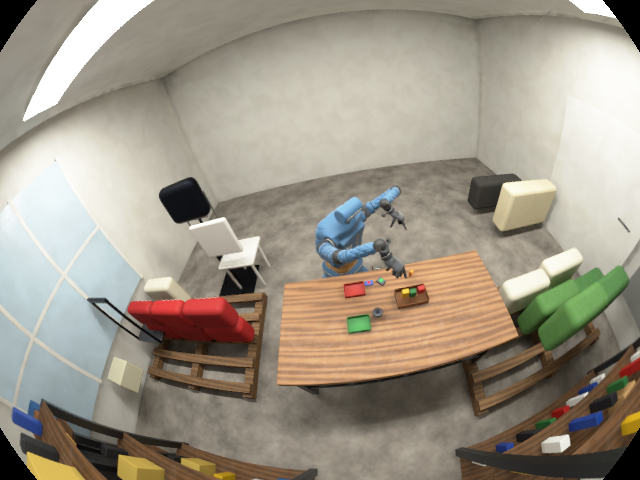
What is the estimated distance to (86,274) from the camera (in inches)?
58.73

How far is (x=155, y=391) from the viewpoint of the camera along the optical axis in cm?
180.8

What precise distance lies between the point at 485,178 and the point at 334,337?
116.21 inches

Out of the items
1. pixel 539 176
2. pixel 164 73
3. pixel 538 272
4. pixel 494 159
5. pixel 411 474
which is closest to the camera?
pixel 411 474

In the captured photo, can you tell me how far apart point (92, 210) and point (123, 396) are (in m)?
2.31

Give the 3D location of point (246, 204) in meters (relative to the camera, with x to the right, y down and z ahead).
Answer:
(-1.538, -0.743, 4.467)

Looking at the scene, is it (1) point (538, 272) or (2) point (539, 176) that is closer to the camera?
(1) point (538, 272)

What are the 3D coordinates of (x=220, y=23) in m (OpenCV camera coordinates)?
(-1.218, -2.649, 1.612)

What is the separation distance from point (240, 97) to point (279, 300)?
355.3 centimetres

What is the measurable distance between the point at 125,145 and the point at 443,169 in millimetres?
5656

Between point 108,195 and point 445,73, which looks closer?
point 108,195

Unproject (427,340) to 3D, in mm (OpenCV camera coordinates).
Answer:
(655, 612, 1159)

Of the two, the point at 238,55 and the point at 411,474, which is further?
the point at 238,55

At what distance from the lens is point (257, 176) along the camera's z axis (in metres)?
4.51

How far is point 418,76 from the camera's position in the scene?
3.05 m

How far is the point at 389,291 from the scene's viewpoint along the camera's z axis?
1.48 metres

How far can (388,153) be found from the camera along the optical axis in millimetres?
4190

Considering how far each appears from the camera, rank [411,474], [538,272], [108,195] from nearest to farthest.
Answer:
[411,474]
[538,272]
[108,195]

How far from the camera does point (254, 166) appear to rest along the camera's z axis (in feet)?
14.26

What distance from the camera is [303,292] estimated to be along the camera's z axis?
1.64 m

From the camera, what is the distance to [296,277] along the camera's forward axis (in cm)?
277.7

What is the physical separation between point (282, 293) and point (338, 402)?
4.709 ft

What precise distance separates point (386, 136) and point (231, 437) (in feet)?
16.86
